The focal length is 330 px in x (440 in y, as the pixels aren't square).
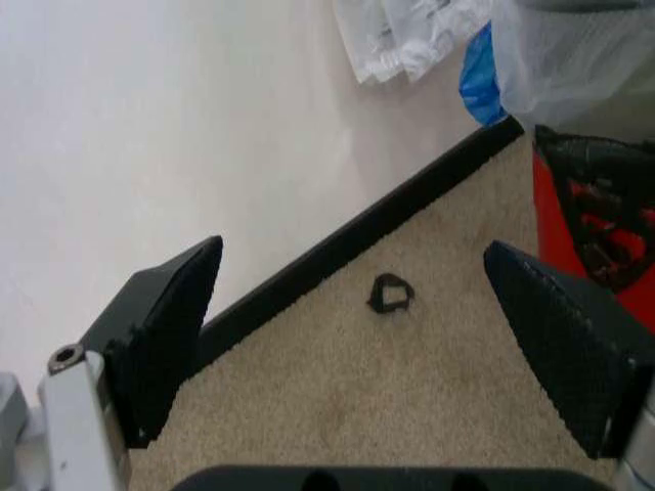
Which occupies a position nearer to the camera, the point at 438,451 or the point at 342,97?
the point at 438,451

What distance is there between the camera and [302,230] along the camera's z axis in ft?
1.644

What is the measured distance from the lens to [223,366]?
1.620ft

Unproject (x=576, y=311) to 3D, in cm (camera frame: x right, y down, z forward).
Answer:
(6.2, 1.2, 8.2)

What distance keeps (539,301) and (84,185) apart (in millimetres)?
445

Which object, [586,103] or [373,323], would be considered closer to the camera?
[586,103]

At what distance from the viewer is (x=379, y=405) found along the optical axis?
0.385 meters

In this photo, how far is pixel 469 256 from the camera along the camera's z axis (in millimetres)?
476

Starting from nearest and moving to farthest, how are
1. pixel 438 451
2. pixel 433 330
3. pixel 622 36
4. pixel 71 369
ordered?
pixel 71 369
pixel 622 36
pixel 438 451
pixel 433 330

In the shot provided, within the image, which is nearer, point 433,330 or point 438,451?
point 438,451

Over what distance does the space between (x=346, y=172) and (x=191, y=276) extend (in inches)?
16.36

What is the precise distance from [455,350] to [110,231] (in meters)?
0.430

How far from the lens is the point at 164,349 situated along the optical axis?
3.36 inches

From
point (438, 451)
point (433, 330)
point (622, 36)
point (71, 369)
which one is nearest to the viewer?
point (71, 369)

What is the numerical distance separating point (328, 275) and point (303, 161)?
14.5 cm

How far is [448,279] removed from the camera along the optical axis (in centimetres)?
46.1

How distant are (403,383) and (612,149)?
10.24 inches

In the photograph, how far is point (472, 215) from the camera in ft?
1.723

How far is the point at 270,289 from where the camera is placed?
0.506 metres

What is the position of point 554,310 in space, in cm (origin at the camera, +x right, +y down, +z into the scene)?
(6.1, 1.2, 8.9)

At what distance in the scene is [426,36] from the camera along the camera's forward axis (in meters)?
0.384

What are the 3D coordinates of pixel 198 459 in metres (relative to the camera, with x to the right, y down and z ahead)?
(-0.163, 0.199, 0.417)

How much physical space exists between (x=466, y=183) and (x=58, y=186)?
0.580 meters
